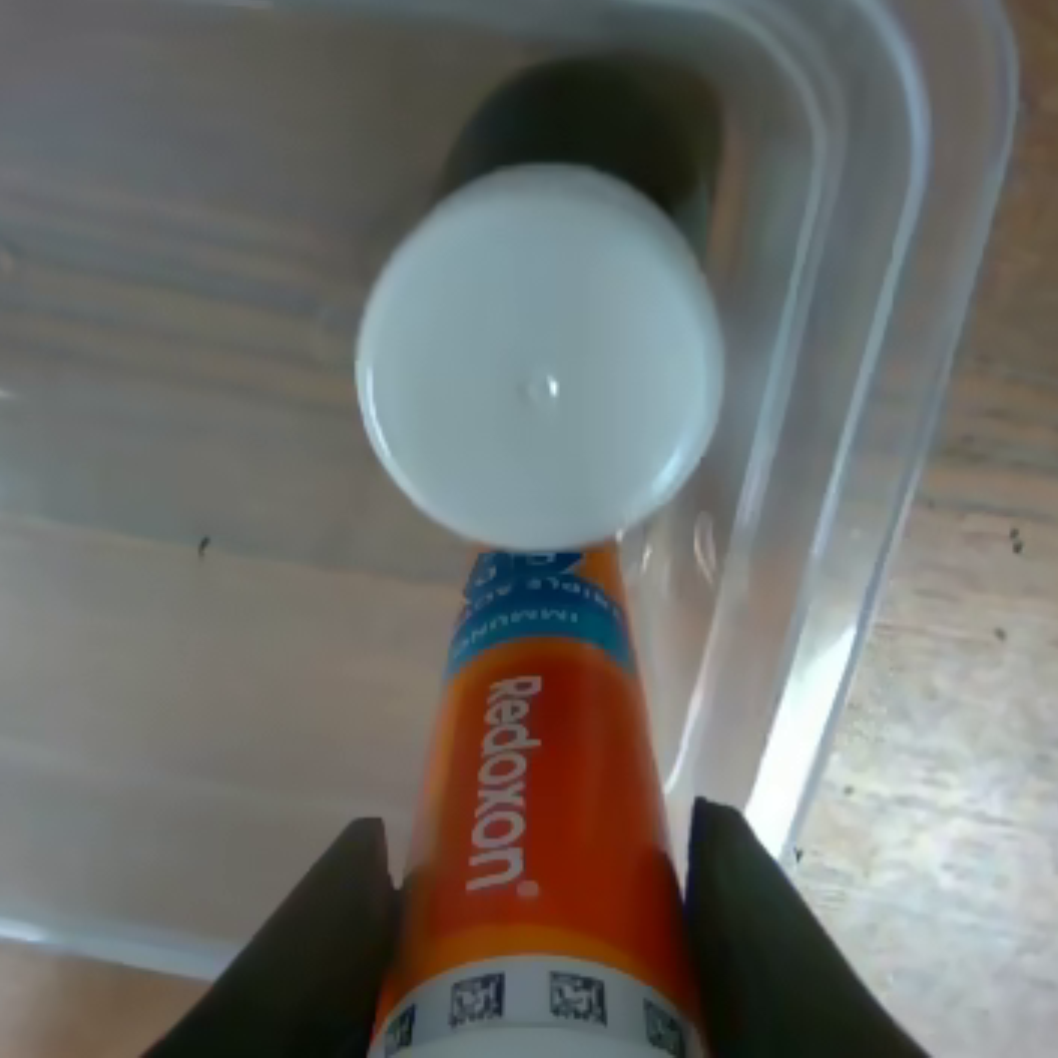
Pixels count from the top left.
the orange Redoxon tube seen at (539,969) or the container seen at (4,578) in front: the orange Redoxon tube
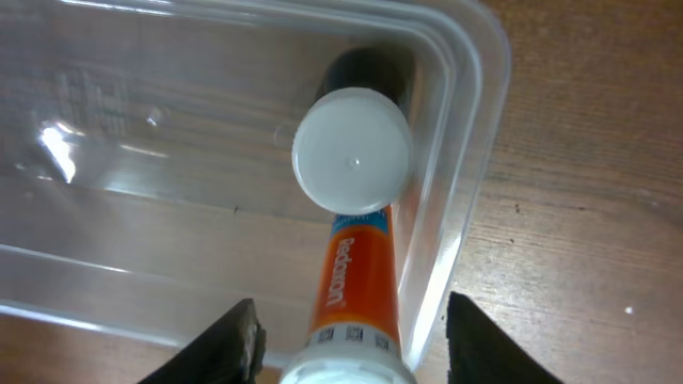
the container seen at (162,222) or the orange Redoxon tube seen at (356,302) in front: the orange Redoxon tube
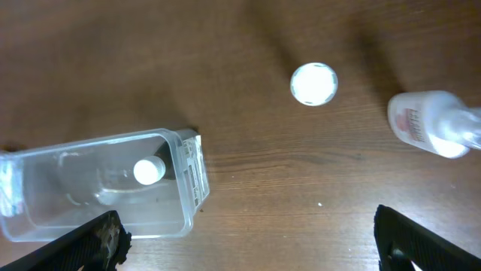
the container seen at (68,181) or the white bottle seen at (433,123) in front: the white bottle
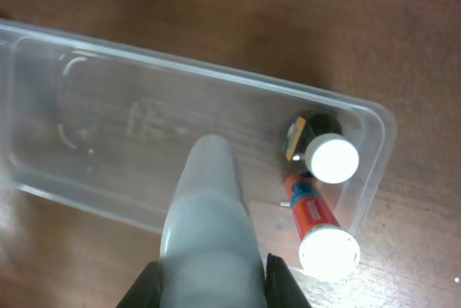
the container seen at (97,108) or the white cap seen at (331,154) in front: the white cap
